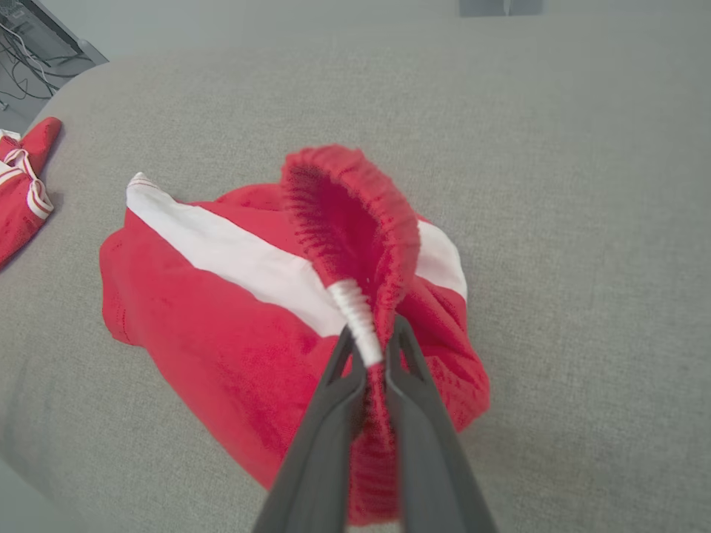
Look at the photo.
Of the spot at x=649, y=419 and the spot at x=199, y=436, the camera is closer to the spot at x=649, y=419.
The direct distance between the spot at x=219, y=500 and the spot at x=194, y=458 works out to 31 mm.
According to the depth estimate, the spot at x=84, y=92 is 487 mm from the camera.
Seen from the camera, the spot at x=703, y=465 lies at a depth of 140 mm.
